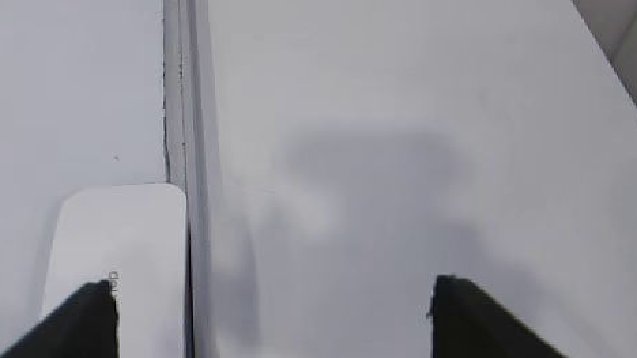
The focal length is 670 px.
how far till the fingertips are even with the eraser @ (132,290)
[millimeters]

about 148 mm

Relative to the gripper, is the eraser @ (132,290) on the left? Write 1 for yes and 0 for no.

1

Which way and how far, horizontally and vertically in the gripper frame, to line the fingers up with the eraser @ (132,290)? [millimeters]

left: 58 mm; down: 90 mm

